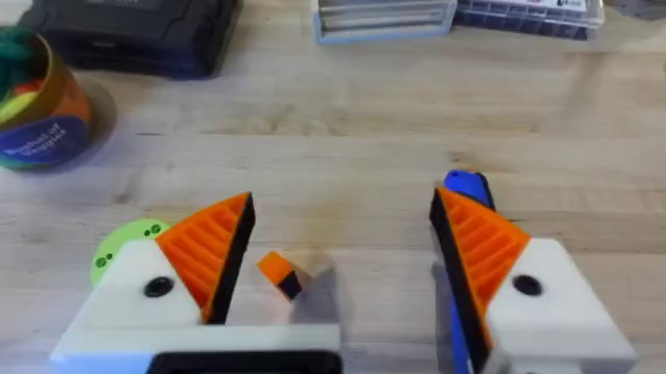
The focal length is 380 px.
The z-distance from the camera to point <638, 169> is 17 inches.
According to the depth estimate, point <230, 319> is 14 inches from the camera.
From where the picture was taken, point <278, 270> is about 12 inches away.
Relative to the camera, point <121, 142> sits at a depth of 18 inches.
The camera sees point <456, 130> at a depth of 18 inches.
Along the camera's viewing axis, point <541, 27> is 20 inches out.
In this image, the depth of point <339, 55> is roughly 20 inches.
